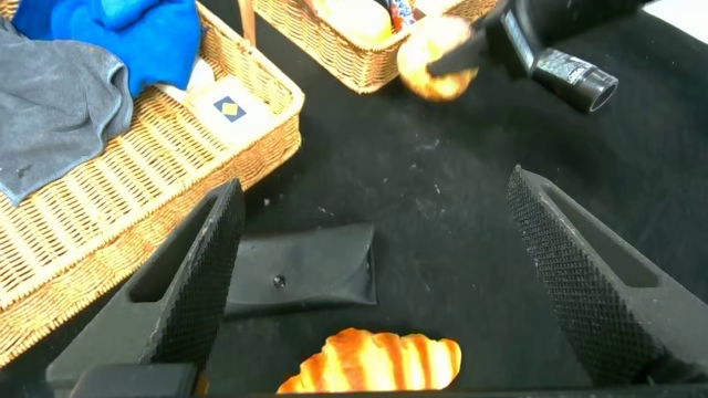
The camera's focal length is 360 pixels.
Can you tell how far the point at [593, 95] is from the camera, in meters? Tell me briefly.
I'd estimate 0.439 meters.
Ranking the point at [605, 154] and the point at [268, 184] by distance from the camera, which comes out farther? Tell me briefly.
The point at [605, 154] is further.
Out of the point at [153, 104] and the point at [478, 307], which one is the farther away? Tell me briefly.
The point at [153, 104] lies farther out.
